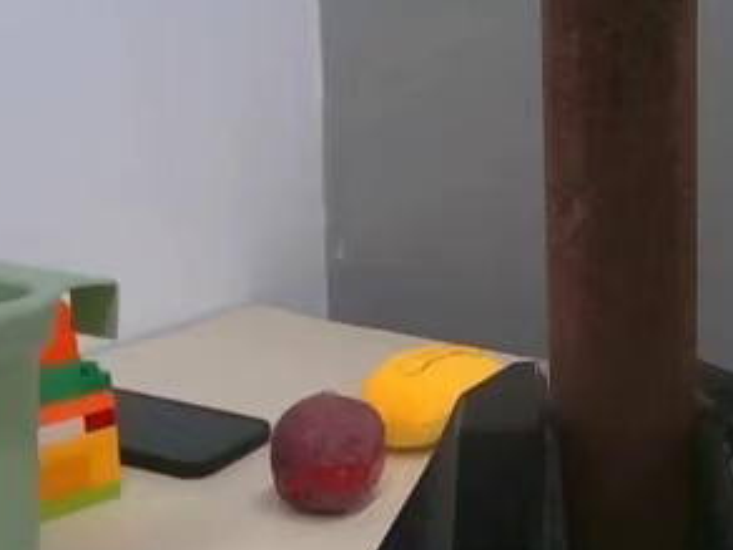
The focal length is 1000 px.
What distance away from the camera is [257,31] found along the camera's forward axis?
90.5 centimetres

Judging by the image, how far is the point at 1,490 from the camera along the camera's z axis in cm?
31.3

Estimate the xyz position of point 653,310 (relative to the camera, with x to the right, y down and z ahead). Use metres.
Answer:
(0.022, 0.003, 0.074)

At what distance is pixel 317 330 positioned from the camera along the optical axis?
2.755 feet

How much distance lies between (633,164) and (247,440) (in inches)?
20.95

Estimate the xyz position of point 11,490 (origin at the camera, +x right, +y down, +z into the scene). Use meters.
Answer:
(-0.106, 0.066, 0.316)

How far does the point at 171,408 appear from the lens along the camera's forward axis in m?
0.641

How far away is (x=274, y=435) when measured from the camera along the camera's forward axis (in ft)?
1.655

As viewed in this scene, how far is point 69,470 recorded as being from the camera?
0.518 metres

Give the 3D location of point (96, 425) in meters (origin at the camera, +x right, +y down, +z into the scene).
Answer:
(-0.134, 0.077, 0.526)

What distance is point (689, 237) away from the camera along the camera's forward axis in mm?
74

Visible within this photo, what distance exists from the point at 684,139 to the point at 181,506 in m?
0.486

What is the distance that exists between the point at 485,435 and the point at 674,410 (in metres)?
0.015

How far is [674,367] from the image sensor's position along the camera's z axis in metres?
0.075

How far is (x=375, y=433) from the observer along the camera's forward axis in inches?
19.91

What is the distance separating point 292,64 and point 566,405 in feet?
2.934
